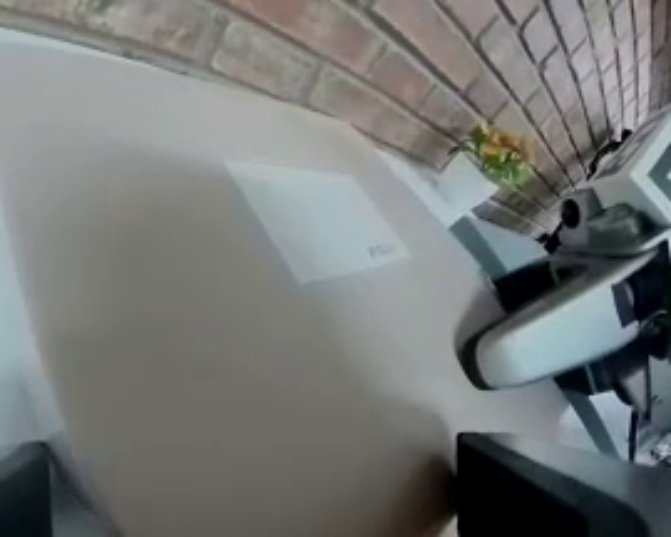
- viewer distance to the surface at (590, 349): 14.0 cm
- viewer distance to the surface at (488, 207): 94.6 cm
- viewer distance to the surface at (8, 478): 5.9 cm
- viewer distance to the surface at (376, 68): 40.0 cm
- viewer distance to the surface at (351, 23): 33.6 cm
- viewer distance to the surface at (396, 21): 35.8 cm
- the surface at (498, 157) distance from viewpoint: 53.1 cm
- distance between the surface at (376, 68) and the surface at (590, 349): 37.0 cm
